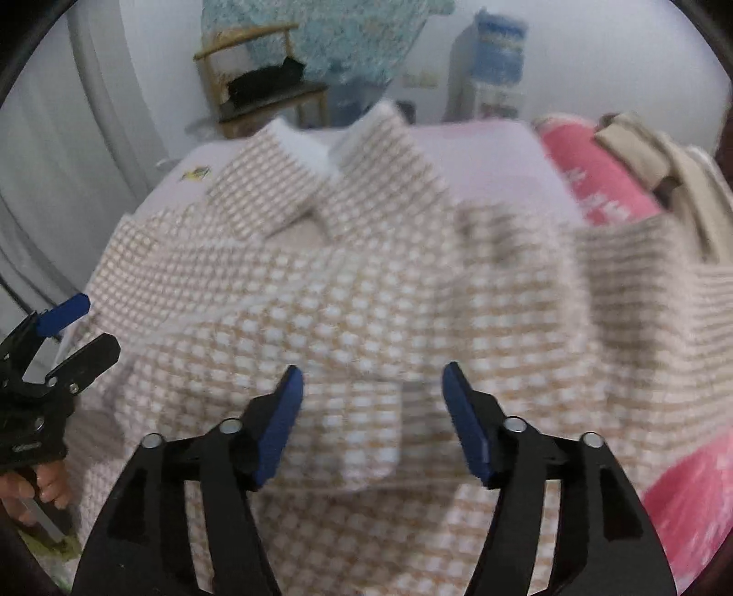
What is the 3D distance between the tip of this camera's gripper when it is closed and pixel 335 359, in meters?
0.021

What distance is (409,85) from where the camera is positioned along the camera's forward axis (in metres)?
1.141

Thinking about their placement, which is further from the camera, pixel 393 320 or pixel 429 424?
pixel 393 320

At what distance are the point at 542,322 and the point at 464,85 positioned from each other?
1.476 metres

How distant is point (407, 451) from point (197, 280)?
0.529 feet

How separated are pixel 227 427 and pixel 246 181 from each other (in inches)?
7.47

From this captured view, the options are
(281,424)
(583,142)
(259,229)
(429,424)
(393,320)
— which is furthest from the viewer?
(583,142)

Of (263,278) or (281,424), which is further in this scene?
(263,278)

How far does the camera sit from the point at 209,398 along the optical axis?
121mm

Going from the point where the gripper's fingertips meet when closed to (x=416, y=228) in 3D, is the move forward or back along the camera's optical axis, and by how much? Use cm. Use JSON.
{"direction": "forward", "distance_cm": 3.9}

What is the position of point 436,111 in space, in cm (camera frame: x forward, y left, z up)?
(124.1, -34.0, 101.5)

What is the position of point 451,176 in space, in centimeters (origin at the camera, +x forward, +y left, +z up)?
(23.5, -7.1, 11.4)

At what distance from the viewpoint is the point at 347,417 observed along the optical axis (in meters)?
0.115

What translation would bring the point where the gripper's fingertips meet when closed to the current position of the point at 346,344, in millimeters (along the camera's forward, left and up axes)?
(3, 14, 17)

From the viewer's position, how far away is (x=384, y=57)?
3.300 feet

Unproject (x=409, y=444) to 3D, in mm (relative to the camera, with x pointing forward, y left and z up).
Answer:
(105, -15, -58)

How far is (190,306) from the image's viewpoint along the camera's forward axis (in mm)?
152

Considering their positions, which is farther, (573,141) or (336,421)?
(573,141)

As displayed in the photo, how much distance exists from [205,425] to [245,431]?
0.236ft

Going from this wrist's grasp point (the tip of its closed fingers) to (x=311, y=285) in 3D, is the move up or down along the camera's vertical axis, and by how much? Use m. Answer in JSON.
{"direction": "up", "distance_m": 0.045}

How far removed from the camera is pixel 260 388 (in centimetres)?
12.5

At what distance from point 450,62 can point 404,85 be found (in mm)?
276

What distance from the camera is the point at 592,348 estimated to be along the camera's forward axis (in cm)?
10.4

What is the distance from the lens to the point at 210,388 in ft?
0.407

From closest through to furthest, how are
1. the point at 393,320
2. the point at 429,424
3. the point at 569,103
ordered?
the point at 429,424 → the point at 393,320 → the point at 569,103

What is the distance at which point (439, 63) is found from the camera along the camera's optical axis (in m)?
1.012

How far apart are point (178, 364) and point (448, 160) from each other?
0.285 metres
